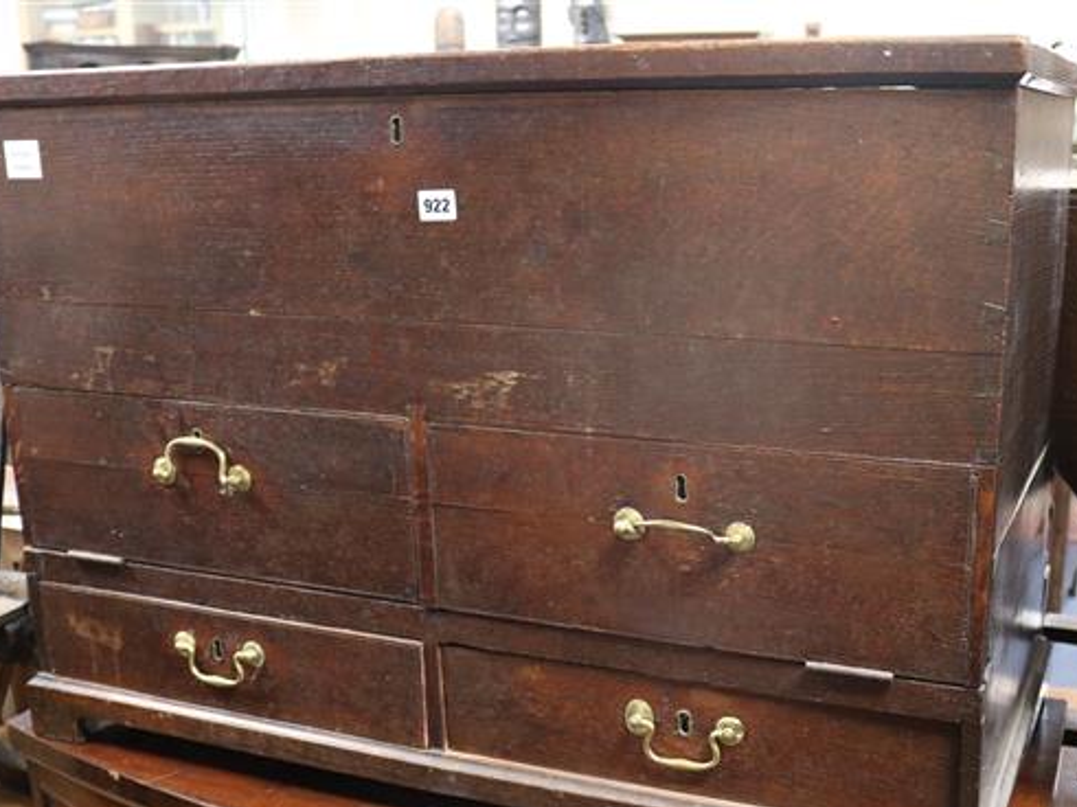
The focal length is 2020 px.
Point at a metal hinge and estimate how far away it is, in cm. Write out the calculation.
Location: (849, 672)
Edges: (803, 663), (893, 678)
Apparent span = sqrt((893 - 803)^2 + (678 - 663)^2) = 91 px
Actual span ≈ 8.2 cm
Depth = focal length * actual span / apparent span = 2020 * 8.2 / 91 = 182.0 cm
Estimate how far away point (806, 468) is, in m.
1.790
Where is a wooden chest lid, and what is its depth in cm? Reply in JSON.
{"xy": [562, 73], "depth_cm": 177.9}
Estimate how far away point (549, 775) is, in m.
1.998
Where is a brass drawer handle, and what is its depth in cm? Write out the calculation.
Location: (641, 525)
Edges: (615, 520), (755, 540)
Apparent span = sqrt((755 - 615)^2 + (540 - 520)^2) = 141 px
Actual span ≈ 13.0 cm
Depth = focal length * actual span / apparent span = 2020 * 13.0 / 141 = 186.2 cm
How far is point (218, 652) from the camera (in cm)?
216.9
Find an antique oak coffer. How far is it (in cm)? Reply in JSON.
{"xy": [556, 426], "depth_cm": 189.1}
